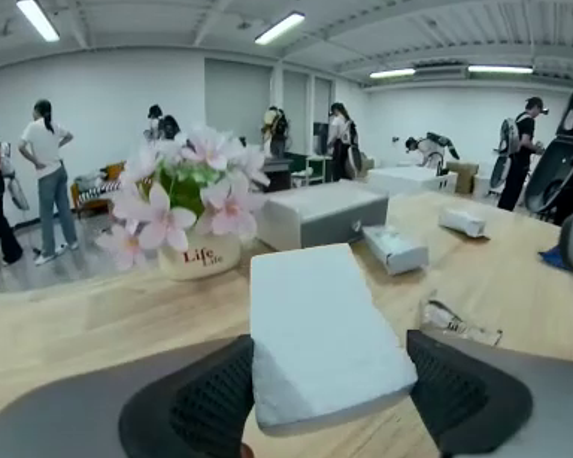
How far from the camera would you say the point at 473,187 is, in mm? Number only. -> 3821
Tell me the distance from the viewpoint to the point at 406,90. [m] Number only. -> 4.653
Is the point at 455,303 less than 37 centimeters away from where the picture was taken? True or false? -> True.
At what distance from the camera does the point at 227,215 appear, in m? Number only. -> 0.239
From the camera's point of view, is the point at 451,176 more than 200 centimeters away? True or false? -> True.
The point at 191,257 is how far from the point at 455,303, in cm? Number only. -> 34.1
